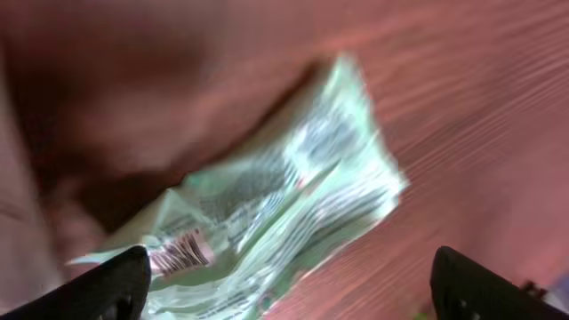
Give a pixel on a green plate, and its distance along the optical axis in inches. not in this picture
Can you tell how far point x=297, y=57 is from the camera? 4.9 inches
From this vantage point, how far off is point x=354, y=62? 5.4 inches
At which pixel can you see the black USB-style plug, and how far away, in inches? not in the image
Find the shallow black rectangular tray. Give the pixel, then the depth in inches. shallow black rectangular tray not found
